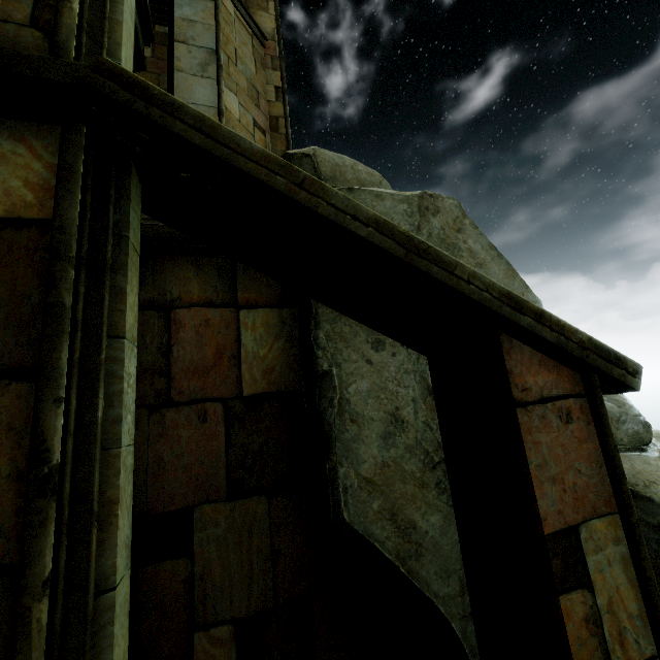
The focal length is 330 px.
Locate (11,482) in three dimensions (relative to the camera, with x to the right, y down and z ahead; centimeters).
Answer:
(-119, 57, 123)

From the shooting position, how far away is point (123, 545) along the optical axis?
1.45 metres

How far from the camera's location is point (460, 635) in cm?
356

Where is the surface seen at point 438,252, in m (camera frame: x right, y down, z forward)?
(0.61, -0.44, 1.85)

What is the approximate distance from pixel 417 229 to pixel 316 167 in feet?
8.13

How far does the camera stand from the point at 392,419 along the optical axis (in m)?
3.84

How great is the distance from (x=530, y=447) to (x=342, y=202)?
1687mm

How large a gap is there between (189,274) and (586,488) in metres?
4.37

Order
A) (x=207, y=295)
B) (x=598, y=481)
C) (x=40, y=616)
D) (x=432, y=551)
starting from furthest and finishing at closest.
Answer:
(x=207, y=295) > (x=432, y=551) > (x=598, y=481) > (x=40, y=616)

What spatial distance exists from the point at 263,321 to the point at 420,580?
137 inches

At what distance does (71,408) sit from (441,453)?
3.60 meters

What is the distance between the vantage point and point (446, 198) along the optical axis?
502 cm

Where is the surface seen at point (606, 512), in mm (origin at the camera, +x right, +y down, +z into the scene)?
(1574, 1035, 1876)

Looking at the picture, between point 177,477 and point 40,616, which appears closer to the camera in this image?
point 40,616

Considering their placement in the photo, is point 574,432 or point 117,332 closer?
point 117,332

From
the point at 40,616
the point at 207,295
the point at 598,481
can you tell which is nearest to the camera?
the point at 40,616

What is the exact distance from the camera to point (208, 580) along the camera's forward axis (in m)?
3.53

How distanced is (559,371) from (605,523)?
0.86m

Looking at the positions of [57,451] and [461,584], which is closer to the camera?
[57,451]

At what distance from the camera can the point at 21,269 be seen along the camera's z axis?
1409mm

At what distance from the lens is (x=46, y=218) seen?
1.49 metres

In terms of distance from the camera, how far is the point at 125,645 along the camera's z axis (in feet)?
4.71

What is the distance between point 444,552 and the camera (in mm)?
3648
